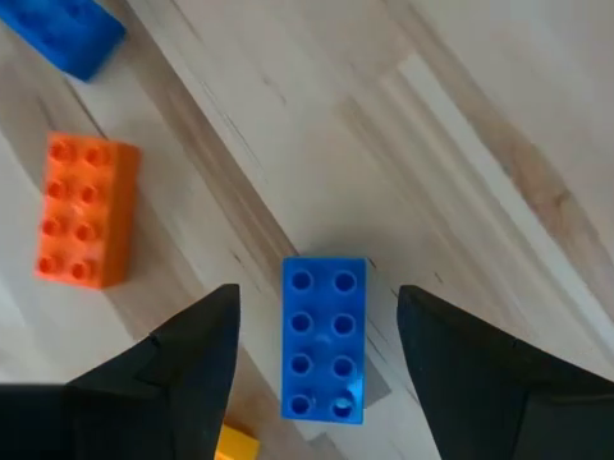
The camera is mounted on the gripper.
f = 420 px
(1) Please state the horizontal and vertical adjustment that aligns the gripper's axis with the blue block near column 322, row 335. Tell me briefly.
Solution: It's 0.3 centimetres to the right and 3.2 centimetres down.
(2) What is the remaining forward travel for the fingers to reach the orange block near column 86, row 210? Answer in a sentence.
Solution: The gripper's remaining advance to be level with the orange block near column 86, row 210 is 6.5 centimetres.
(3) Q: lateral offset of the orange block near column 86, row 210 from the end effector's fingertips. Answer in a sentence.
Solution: The left-right offset of the orange block near column 86, row 210 with respect to the end effector is 9.3 centimetres to the left.
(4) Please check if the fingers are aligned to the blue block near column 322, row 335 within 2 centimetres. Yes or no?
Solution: no
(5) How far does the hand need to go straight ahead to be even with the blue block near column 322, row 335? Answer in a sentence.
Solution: Depth-wise, along the approach, the blue block near column 322, row 335 lies in front of the fingers by 3.4 centimetres.
